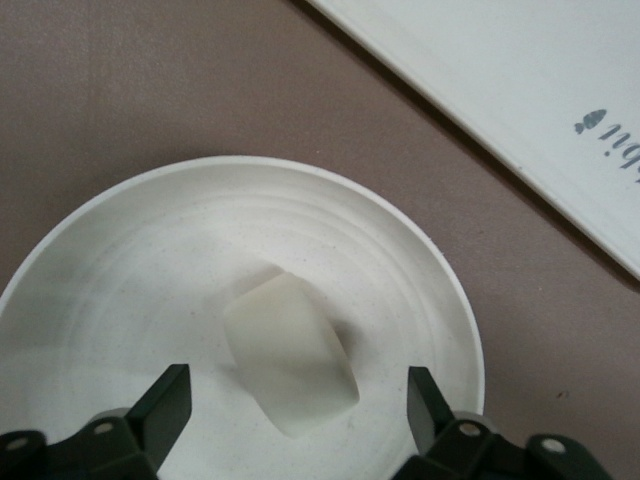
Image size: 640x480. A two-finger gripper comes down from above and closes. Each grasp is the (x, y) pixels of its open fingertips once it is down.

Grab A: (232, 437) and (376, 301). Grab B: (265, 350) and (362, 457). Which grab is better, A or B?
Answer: A

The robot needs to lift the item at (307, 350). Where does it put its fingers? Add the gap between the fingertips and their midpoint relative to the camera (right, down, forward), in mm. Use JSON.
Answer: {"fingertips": [[223, 388], [356, 317]], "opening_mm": 66, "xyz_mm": [-14, 47, 168]}

